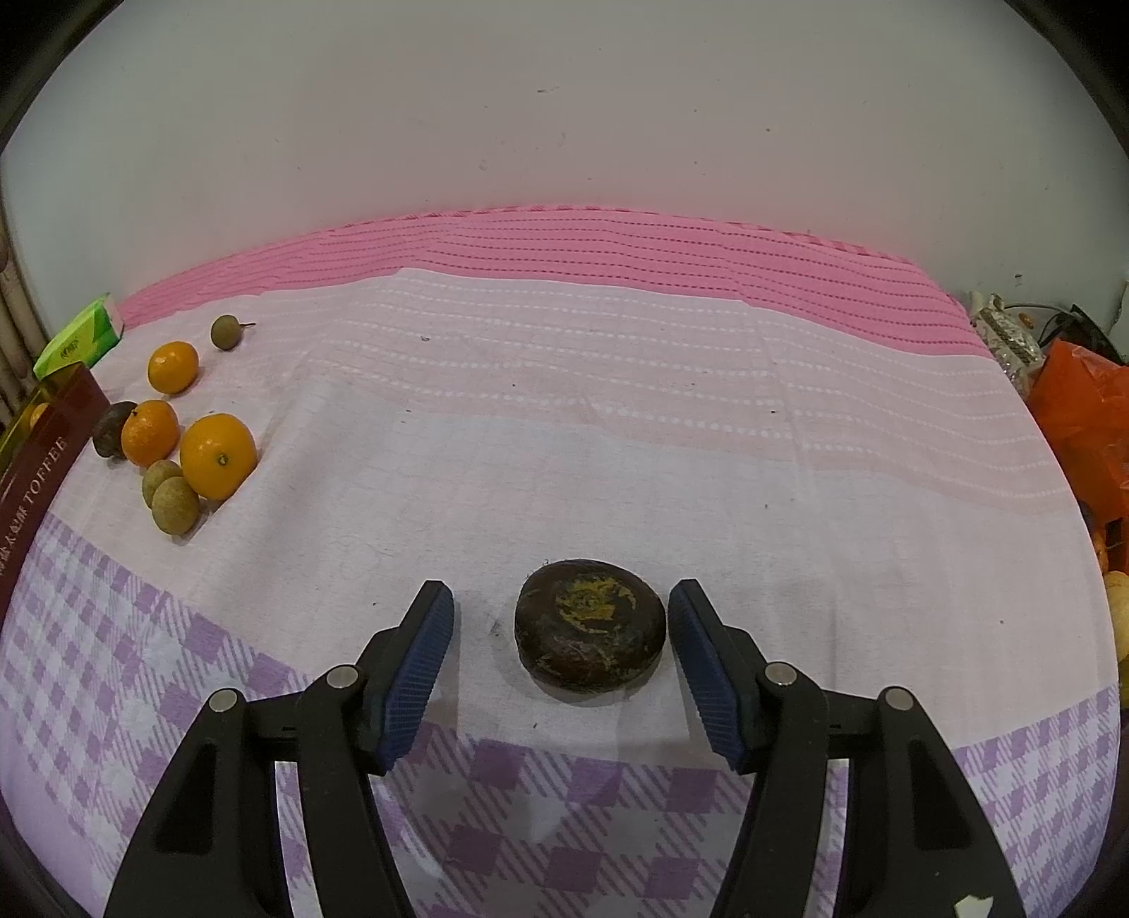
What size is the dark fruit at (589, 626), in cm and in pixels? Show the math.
Physical size ≈ 3.7 cm
Edge pixels: (515, 626), (665, 626)
Size in the image = 665 - 515 = 150 px
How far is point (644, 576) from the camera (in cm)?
12.8
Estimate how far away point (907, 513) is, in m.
0.14
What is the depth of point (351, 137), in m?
0.30
